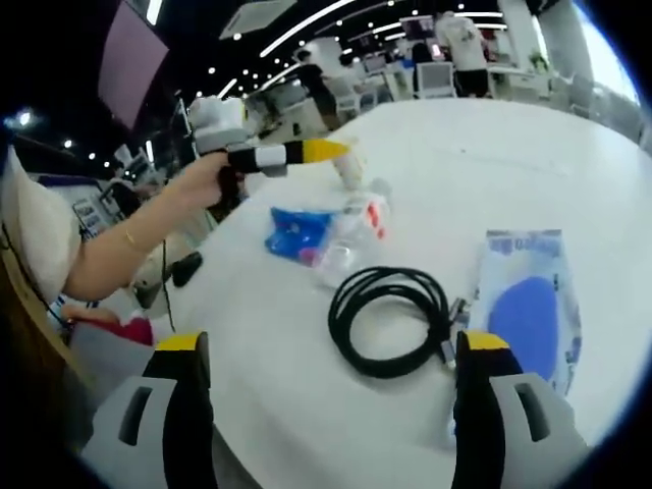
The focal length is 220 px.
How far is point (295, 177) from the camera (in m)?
0.553
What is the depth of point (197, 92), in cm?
342.1
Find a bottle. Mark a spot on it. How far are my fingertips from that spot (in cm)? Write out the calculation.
Where the fingertips would meet: at (348, 328), depth ~ 12.8 cm
Bottle: at (357, 234), depth ~ 23.3 cm
Forward = object depth - fingertip depth = 23.3 - 12.8 = 10.5 cm
Right of the fingertips ~ 1.8 cm
Down from the fingertips ~ -6.2 cm
Total distance = sqrt(forward**2 + right**2 + down**2) = sqrt(10.5**2 + 1.8**2 + (-6.2)**2) = 12.3 cm
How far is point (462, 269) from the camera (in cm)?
19.4
